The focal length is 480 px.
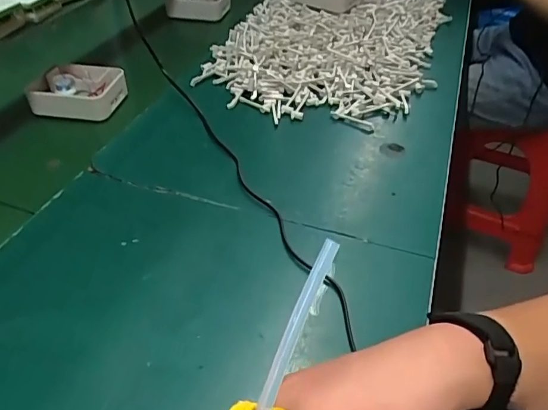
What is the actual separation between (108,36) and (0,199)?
83.2 cm

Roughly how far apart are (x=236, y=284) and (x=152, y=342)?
9.8 cm

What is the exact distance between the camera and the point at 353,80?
761mm

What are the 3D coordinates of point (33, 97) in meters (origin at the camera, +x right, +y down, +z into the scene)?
(-0.356, -0.159, 0.701)

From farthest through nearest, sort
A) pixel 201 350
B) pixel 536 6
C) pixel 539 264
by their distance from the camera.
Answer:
pixel 539 264
pixel 536 6
pixel 201 350

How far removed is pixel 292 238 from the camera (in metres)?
0.52

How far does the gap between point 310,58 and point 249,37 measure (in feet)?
0.50

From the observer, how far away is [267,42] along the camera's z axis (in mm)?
864

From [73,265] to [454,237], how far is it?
3.852ft

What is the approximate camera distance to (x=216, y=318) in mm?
444

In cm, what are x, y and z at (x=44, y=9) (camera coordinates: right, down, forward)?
(-49.2, -42.0, 101.1)

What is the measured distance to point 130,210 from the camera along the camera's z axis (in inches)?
21.52

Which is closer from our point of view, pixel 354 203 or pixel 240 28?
pixel 354 203

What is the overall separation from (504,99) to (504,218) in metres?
0.40

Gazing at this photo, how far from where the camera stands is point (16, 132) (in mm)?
697

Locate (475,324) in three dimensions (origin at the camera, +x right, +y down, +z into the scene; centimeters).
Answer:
(12.4, 7.4, 29.6)

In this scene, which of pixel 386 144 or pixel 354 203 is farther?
pixel 386 144

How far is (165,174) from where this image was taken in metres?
0.59

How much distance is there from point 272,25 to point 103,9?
1.782 ft

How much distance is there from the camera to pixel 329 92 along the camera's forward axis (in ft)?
2.42

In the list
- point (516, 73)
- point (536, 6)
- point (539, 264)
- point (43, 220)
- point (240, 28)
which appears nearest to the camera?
point (43, 220)

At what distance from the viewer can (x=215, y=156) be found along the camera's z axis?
625 mm

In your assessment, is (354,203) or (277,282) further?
(354,203)
